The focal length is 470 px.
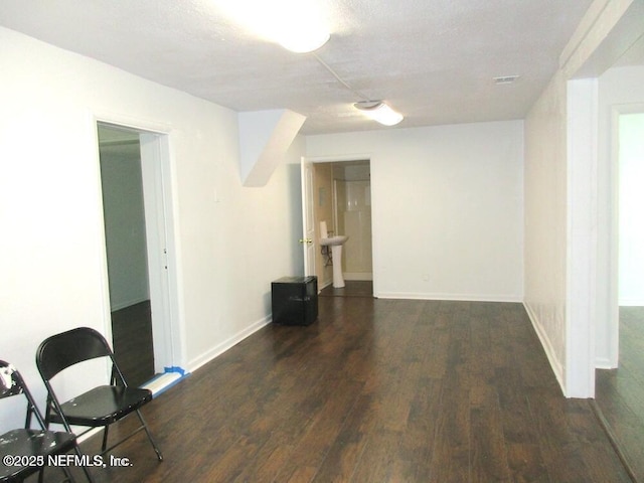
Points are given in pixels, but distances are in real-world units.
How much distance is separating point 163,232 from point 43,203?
1.30 m

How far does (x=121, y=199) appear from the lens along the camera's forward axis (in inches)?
272

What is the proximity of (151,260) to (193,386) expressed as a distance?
3.73 feet

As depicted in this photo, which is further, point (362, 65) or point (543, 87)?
point (543, 87)

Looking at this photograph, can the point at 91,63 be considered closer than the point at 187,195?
Yes

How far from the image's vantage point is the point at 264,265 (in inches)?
224

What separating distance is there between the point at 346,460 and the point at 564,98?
9.24 ft

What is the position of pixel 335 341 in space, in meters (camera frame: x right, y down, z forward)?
(0.14, 1.04, 4.87)

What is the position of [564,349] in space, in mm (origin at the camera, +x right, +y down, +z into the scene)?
(1759, 786, 3416)

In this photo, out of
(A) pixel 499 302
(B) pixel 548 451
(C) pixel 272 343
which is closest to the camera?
(B) pixel 548 451

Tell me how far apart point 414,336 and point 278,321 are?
5.42 feet

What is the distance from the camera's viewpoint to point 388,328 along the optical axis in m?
5.30

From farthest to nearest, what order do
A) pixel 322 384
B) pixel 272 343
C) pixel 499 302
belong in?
pixel 499 302, pixel 272 343, pixel 322 384

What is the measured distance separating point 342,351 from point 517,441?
200 cm

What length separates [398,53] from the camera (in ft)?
10.3

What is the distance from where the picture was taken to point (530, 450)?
8.80ft

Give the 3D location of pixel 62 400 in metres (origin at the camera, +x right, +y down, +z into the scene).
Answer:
(-1.60, 0.99, 2.91)

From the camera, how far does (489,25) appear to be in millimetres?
2668

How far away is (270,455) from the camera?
2.72m

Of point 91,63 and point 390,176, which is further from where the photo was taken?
point 390,176

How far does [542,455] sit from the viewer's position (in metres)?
2.62

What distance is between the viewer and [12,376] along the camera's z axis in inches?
89.0

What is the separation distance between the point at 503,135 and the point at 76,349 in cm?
560
